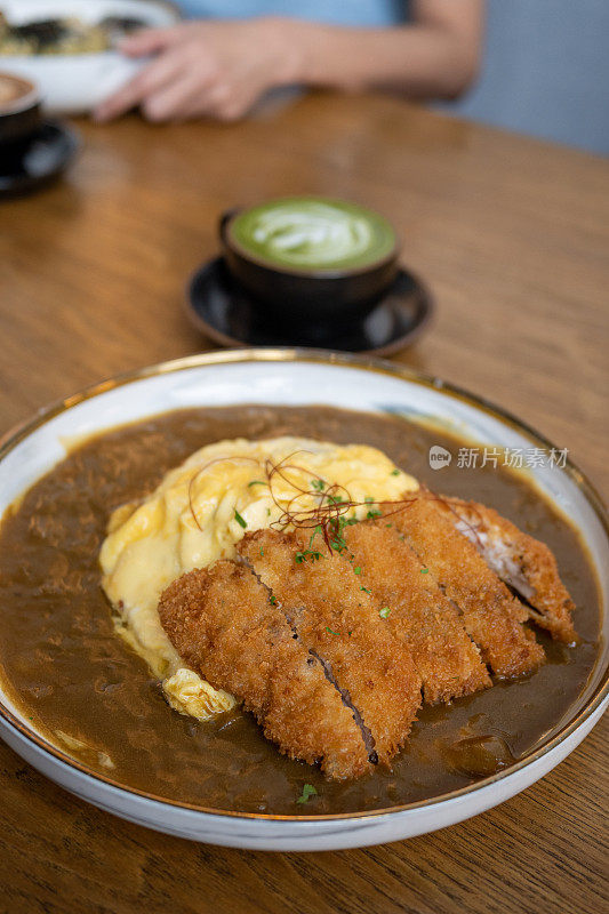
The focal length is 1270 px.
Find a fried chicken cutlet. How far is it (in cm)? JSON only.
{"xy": [351, 630], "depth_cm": 52.2}
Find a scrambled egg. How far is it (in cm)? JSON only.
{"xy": [216, 530], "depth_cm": 56.8}
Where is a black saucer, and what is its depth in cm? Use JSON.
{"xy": [257, 330], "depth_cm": 72.7}
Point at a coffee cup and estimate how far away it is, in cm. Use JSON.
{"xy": [311, 258], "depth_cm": 70.7}
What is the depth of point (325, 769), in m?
0.489
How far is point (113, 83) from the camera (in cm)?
95.6
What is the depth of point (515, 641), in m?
0.531
